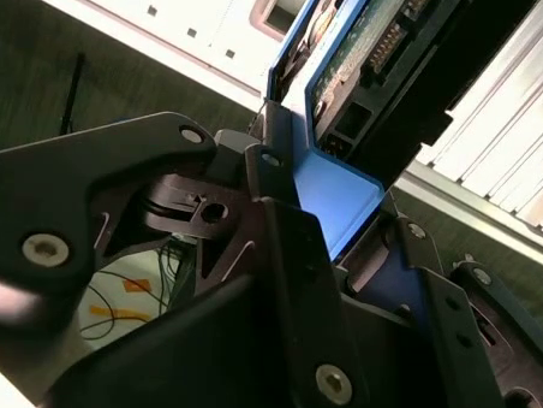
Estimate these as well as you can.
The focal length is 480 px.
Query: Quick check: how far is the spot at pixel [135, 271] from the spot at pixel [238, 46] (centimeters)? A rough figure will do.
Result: 117 cm
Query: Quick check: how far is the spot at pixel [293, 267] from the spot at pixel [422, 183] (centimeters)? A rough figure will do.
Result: 46 cm
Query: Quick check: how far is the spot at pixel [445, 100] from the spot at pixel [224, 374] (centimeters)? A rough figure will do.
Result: 8 cm
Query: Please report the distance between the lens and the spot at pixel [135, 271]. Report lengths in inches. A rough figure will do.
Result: 59 in
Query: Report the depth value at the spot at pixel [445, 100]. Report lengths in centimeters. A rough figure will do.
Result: 11 cm
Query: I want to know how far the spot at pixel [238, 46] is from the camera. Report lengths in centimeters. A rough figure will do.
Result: 45 cm
